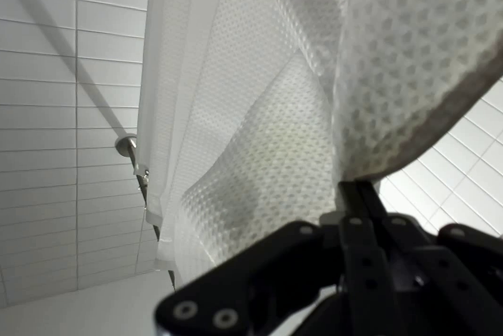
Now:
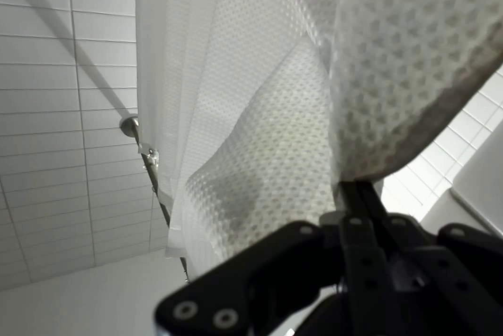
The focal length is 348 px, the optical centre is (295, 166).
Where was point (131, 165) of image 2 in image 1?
[124, 185]
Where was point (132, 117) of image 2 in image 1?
[129, 137]
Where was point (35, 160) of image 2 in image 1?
[25, 177]
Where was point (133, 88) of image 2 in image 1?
[134, 108]
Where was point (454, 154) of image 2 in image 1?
[449, 185]
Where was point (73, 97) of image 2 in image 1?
[70, 114]
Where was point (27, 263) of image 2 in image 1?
[5, 285]
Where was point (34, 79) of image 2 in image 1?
[32, 95]
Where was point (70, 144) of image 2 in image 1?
[63, 162]
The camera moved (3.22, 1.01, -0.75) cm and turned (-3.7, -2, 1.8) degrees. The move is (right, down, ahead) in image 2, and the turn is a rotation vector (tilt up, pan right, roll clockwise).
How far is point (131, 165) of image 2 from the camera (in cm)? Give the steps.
Match in image 1: (124, 185)
Lens distortion: small
With the camera's turn undone = (124, 185) rotated by (3.7, 2, -1.8) degrees = (139, 167)
Parallax in x = 139 - 131 = 8 px, too small to triangulate
Depth by eye ≈ 121.9 cm
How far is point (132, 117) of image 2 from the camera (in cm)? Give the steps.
Match in image 1: (129, 137)
Lens distortion: small
With the camera's turn undone = (129, 137) rotated by (3.7, 2, -1.8) degrees = (141, 120)
Parallax in x = 141 - 132 = 9 px, too small to triangulate
Depth by eye ≈ 110.4 cm
